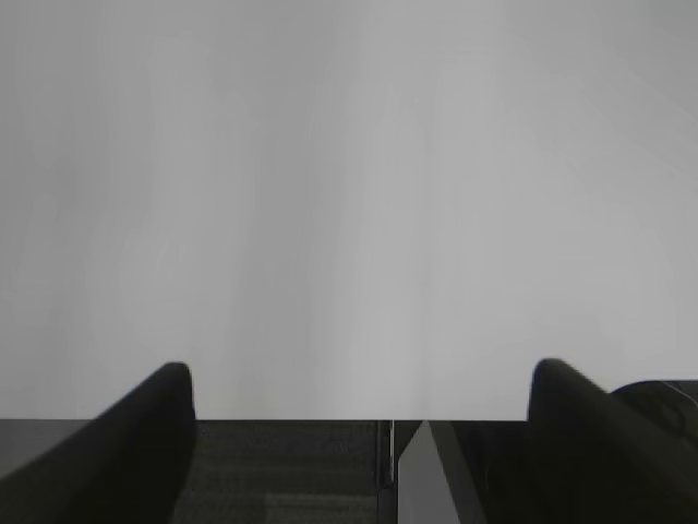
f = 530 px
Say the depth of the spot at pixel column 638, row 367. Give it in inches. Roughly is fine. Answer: 12 in
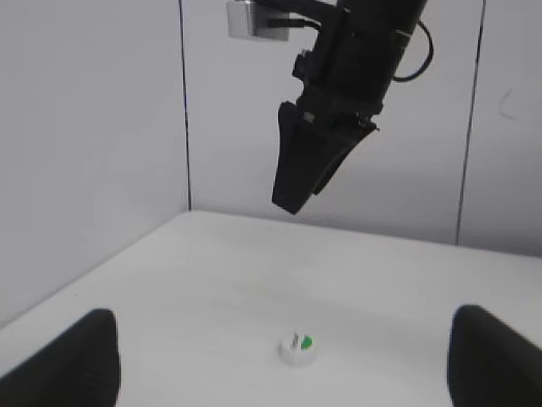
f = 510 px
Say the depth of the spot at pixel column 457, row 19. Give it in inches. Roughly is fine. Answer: 27 in
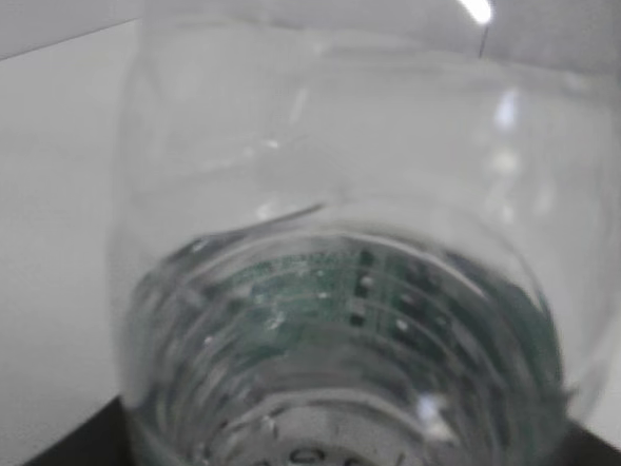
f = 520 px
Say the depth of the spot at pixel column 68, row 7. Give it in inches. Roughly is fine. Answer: 16 in
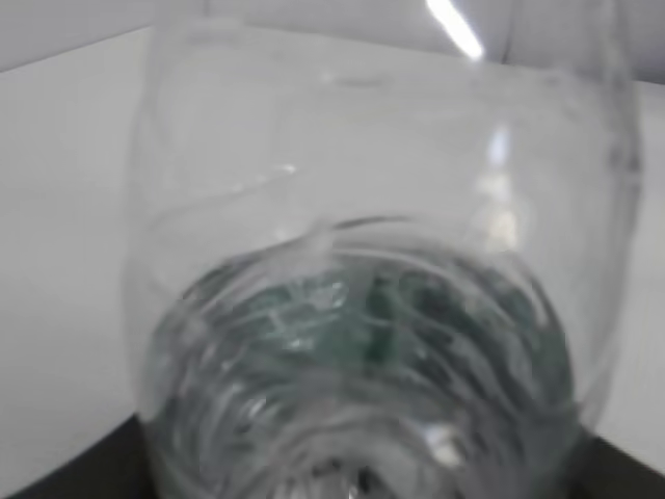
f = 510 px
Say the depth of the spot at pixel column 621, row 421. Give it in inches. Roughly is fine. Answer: 7 in
